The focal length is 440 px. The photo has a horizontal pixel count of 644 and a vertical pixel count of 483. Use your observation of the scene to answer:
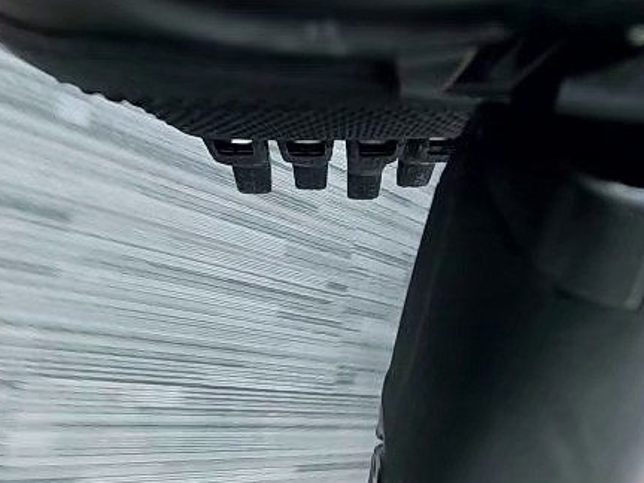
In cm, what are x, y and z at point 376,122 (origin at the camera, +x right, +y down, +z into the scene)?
(0.9, -2.0, 7.6)

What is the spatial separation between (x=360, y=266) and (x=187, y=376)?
1.308 feet

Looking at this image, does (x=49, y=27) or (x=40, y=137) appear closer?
(x=49, y=27)

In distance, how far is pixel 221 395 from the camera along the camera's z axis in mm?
701

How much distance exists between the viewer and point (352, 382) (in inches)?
34.50

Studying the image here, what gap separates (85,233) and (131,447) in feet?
0.986

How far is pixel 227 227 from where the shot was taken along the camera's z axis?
719 mm

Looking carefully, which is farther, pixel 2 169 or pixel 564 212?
pixel 2 169

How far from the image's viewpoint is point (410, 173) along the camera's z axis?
0.132 metres

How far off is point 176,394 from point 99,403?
0.343 feet

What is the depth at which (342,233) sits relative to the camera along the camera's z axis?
0.879 m

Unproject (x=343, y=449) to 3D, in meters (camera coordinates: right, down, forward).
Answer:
(0.043, 0.407, 0.853)

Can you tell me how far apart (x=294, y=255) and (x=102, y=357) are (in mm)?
346

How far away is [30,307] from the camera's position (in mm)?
538

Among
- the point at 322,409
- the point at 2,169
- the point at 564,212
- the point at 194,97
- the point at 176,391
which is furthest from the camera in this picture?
the point at 322,409

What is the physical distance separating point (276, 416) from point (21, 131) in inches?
21.98

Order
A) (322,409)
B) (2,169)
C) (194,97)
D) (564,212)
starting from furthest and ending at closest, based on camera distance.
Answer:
(322,409) > (2,169) > (194,97) > (564,212)

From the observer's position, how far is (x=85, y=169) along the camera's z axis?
1.932 feet

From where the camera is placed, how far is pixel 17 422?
20.82 inches

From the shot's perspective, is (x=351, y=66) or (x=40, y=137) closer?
(x=351, y=66)

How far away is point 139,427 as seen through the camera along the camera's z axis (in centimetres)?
62.0

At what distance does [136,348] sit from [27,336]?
0.130 meters

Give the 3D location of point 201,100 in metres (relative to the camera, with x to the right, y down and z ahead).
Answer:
(-0.017, -0.019, 0.063)
